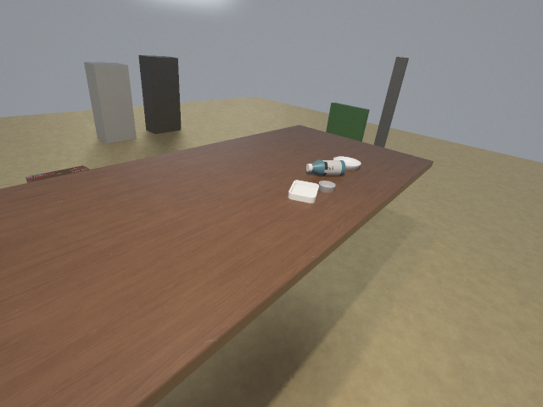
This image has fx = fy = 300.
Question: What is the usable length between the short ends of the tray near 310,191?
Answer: 10.2 cm.

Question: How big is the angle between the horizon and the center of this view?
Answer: 28°.

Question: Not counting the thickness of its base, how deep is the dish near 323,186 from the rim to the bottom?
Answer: 1.5 cm.

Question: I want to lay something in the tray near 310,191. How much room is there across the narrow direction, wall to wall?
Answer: 7.3 cm.

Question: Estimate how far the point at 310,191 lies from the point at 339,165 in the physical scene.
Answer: 20.0 cm.

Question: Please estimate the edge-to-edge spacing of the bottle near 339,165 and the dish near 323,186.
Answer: 7.1 cm.

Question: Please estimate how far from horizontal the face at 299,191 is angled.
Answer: 7°.

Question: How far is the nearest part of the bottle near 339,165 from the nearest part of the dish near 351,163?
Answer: 2.9 cm.

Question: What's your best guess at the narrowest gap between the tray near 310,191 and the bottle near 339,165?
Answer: 9.6 cm.

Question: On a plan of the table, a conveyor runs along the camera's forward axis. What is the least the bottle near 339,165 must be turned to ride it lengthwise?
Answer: 74°.

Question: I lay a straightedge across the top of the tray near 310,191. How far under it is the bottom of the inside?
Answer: 1.4 cm.

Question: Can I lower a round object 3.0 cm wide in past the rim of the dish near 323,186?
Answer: Yes.

